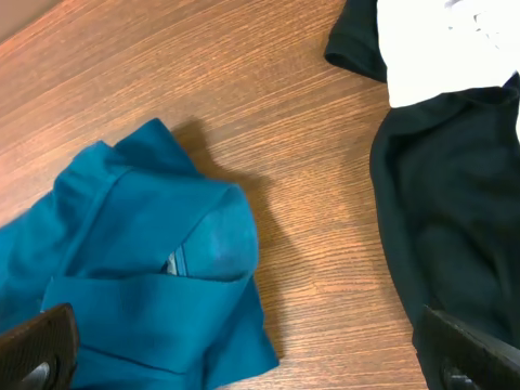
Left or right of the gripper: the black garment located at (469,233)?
right
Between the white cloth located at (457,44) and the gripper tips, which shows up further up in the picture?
the white cloth located at (457,44)
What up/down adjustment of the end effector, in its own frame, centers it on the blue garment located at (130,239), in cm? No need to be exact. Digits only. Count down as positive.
9
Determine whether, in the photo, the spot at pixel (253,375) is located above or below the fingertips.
below
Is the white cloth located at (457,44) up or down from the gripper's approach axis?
up
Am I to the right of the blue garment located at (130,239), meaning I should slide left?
yes
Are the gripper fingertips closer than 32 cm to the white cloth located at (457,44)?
yes
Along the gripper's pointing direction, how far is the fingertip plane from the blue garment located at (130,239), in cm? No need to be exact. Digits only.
18
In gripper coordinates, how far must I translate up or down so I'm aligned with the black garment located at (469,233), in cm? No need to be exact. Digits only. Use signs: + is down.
5
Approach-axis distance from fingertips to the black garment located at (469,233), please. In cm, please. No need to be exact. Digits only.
12
